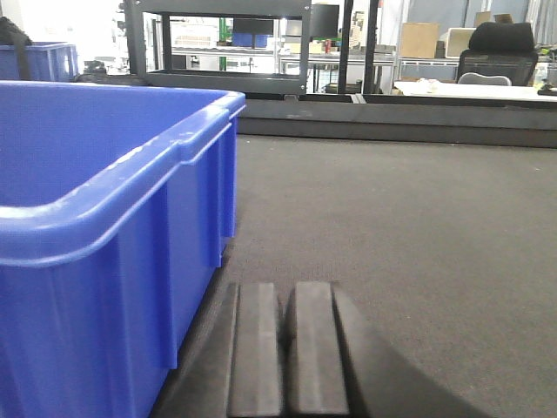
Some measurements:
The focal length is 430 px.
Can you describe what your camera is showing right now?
A large blue plastic bin stands on the left of a flat grey-brown surface, with dark gripper fingers at the bottom and a dark frame, a chair and cardboard boxes in the background.
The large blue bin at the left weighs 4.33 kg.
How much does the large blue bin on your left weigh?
The large blue bin weighs 4.33 kg.
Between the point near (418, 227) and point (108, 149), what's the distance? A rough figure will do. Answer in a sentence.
They're about 15 in apart.
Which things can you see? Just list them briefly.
Blue bins, gripper fingers, black office chair, cardboard boxes, dark frame, shelving.
